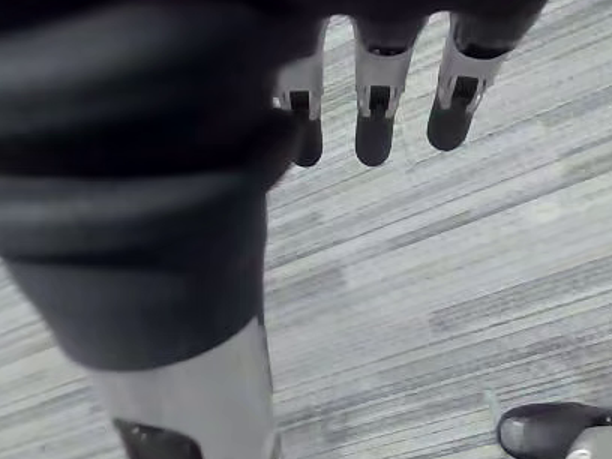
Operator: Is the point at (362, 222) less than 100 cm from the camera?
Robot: yes
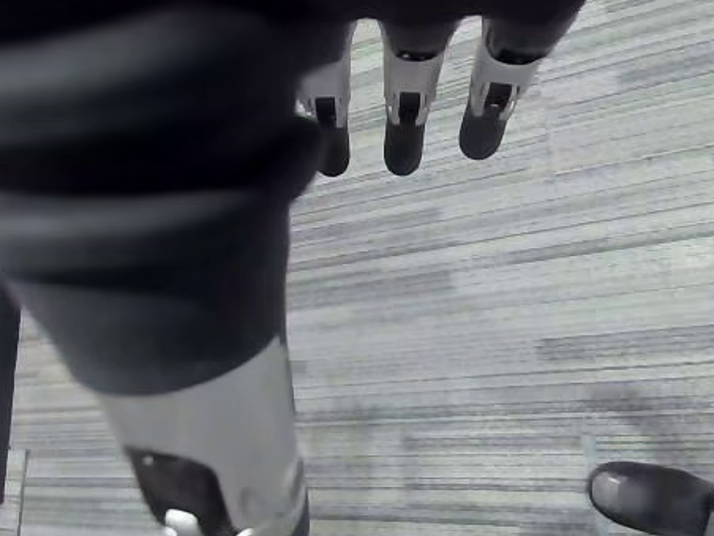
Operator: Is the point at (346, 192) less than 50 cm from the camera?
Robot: no
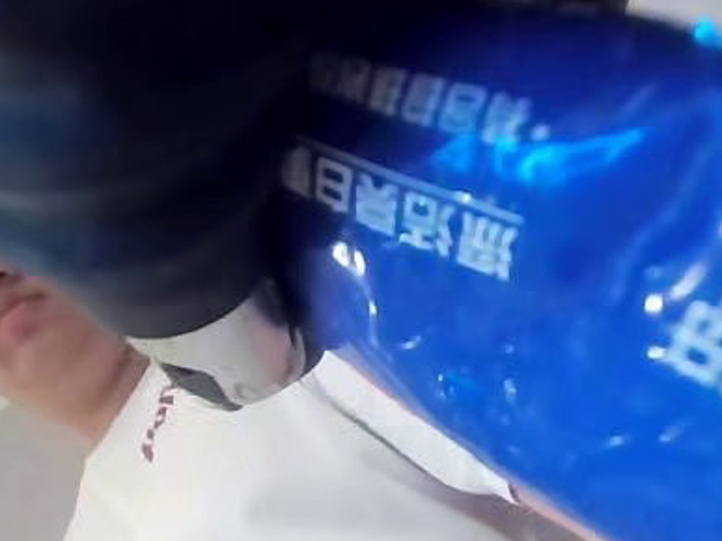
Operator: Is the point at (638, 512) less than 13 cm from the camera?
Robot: yes
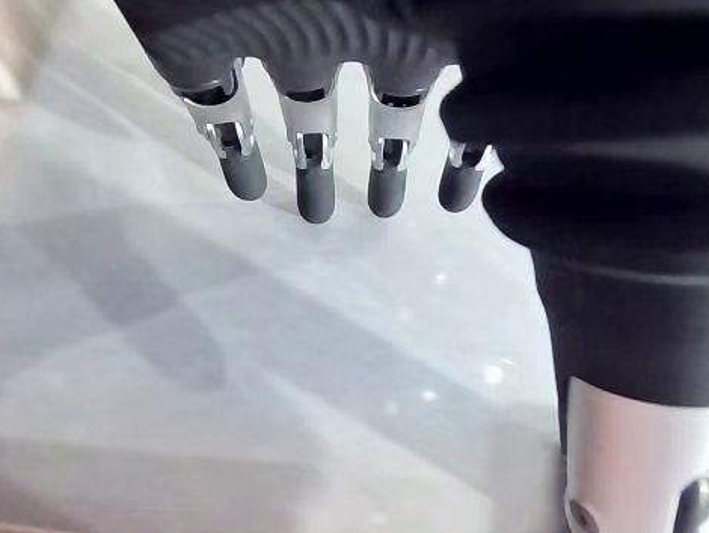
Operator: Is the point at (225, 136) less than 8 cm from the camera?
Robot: no
